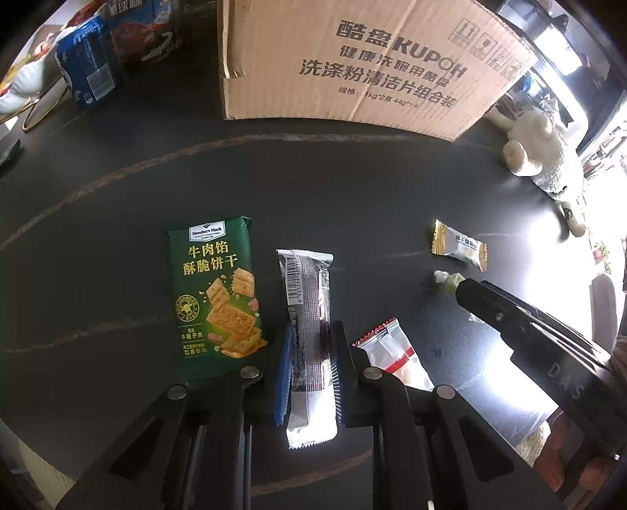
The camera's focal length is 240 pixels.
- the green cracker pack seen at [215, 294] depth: 4.6 in
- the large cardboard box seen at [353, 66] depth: 4.6 in
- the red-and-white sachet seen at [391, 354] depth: 5.1 in
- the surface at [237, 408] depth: 2.4 in
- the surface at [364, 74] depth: 4.9 in
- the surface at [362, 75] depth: 4.9 in
